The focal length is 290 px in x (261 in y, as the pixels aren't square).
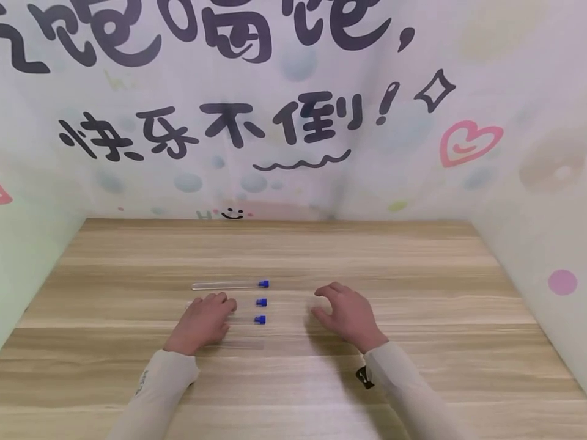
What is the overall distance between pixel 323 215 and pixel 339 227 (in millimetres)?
53

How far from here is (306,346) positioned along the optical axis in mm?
539

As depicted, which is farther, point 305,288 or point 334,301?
point 305,288

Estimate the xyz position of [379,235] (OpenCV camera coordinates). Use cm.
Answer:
(21.7, 4.2, 74.7)

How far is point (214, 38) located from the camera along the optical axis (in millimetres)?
408

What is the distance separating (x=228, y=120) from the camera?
0.514 meters

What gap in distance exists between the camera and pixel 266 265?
650 millimetres

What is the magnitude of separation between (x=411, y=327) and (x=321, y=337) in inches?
6.98

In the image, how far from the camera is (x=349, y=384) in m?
0.497

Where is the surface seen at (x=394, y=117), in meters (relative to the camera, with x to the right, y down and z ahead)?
(0.184, -0.208, 0.541)

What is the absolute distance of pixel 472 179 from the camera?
68.6 cm

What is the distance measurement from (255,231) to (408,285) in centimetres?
37.6

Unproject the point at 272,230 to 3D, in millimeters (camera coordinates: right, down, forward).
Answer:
(-54, 28, 733)

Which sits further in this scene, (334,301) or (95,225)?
(95,225)

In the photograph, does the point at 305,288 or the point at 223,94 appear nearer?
the point at 223,94

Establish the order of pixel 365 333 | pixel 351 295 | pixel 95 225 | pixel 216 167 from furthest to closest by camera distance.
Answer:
pixel 95 225 → pixel 216 167 → pixel 351 295 → pixel 365 333

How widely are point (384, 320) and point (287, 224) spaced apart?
0.328m

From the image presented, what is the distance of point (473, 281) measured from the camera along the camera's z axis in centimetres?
67.1

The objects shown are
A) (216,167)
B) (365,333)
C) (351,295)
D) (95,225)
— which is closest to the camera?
(365,333)

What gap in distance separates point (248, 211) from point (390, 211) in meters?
0.356

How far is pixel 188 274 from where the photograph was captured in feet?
2.035

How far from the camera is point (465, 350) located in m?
0.547

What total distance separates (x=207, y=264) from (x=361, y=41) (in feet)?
1.745
